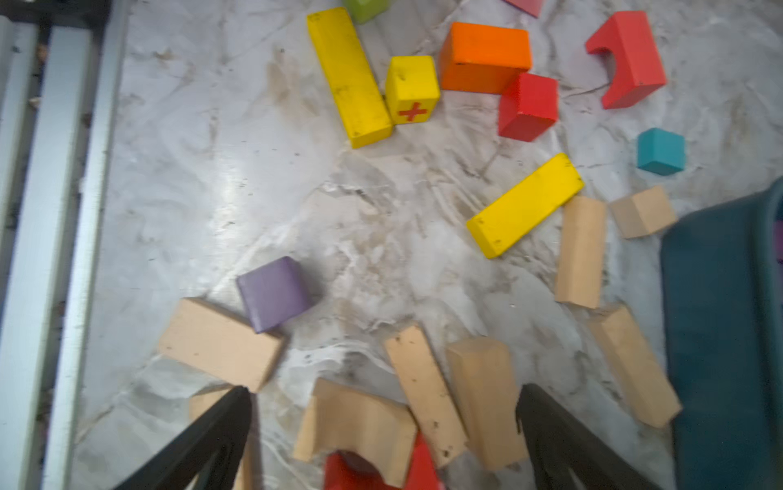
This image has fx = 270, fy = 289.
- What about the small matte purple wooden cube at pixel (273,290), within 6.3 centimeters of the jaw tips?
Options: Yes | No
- No
